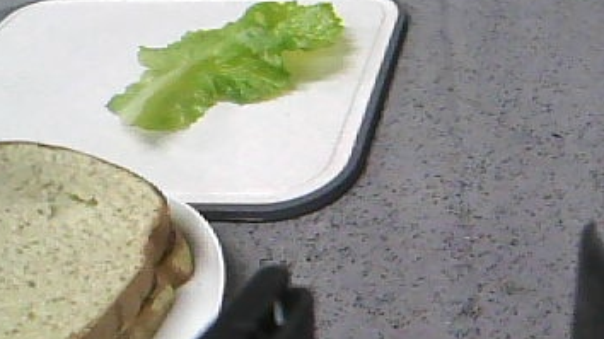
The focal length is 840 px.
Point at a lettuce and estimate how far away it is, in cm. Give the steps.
Pixel: (231, 63)
Edge pixels: (111, 108), (340, 22)
Size in the image = √((340 - 111)² + (108 - 22)²) = 245 px
Real size ≈ 14.9 cm
Distance = focal length · real size / size in the image = 840 · 14.9 / 245 = 51.1 cm
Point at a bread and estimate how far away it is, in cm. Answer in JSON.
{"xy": [45, 281], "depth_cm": 34.4}
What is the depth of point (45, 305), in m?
0.33
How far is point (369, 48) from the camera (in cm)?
55.0
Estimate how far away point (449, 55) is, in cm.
54.7
